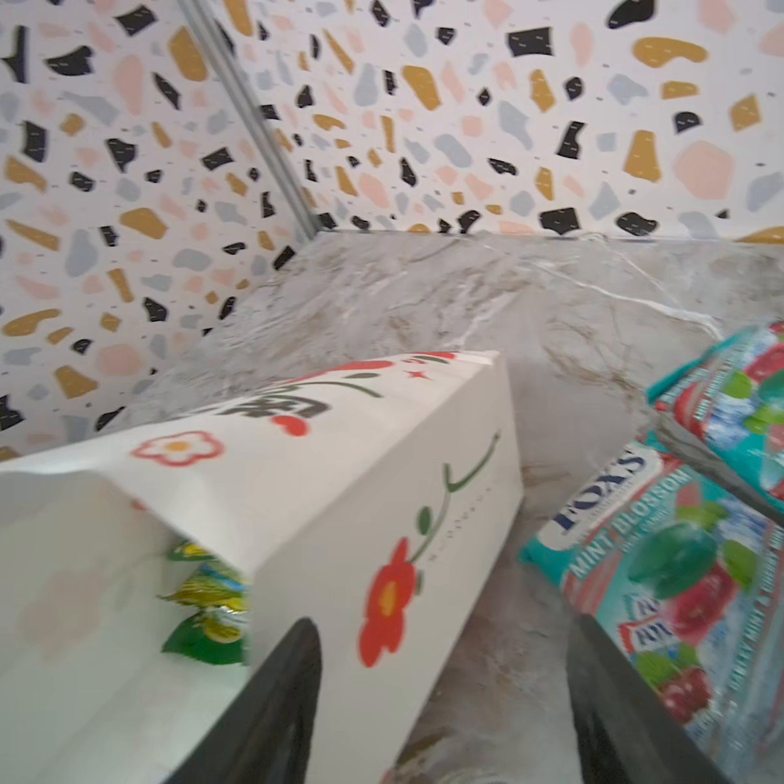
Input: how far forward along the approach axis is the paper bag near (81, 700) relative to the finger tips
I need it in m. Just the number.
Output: 0.073
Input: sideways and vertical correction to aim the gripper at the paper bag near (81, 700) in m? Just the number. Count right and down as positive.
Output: -0.184, 0.146
